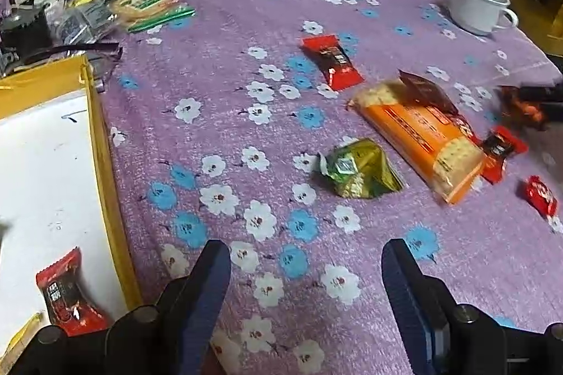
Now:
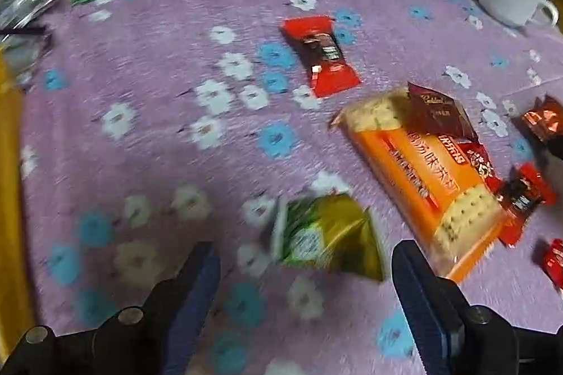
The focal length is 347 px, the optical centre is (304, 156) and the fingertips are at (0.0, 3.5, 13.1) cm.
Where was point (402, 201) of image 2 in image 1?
[405, 150]
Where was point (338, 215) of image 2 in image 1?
[363, 148]
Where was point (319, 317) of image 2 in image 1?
[358, 231]
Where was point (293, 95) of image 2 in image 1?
[316, 89]
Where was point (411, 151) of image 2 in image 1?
[407, 117]
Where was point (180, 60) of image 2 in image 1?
[228, 69]
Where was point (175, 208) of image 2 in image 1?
[243, 162]
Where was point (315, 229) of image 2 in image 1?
[349, 158]
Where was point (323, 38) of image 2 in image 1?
[333, 50]
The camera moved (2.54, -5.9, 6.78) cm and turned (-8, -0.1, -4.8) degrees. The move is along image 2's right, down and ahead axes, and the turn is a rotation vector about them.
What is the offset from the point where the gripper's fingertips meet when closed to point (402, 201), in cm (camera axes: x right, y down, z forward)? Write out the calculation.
In image 1: (405, 150)
Lens distortion: small
Without the rotation = (405, 150) rotated by (8, 0.1, 4.8) degrees = (409, 110)
Shift in y = 110 - 201 = -91 px
Pixels from centre = 110 - 156 = -46 px
Depth = (focal length * move down - pixels from centre * move ahead) / shift = (347 * (-5.9) - (-46) * 6.78) / (-91) = (-2047.3 - (-311.88)) / (-91) = -1735.42 / (-91) = 19.1 cm
Right of the camera: about 5.6 cm
Down from the camera: about 2.6 cm
Offset = (right, down, depth) - fingertips = (5.6, 2.6, 19.1) - (0.0, 3.5, 13.1) = (5.6, -0.9, 6.0) cm
Is that point where the fingertips would close? no
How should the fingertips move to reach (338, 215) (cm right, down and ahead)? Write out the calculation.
In image 1: (363, 148)
Lens distortion: small
Without the rotation = (363, 148) rotated by (8, 0.1, 4.8) degrees = (367, 104)
Shift in y = 104 - 215 = -111 px
Pixels from centre = 104 - 156 = -52 px
Depth = (focal length * move down - pixels from centre * move ahead) / shift = (347 * (-5.9) - (-52) * 6.78) / (-111) = (-2047.3 - (-352.56)) / (-111) = -1694.74 / (-111) = 15.3 cm
Right of the camera = (x - centre x) * depth / focal length = (338 - 304) * 15.3 / 347 = 1.5 cm
Down from the camera = (y - centre y) * depth / focal length = (215 - 156) * 15.3 / 347 = 2.6 cm
Offset = (right, down, depth) - fingertips = (1.5, 2.6, 15.3) - (0.0, 3.5, 13.1) = (1.5, -0.9, 2.2) cm
Is that point where the fingertips would close? no
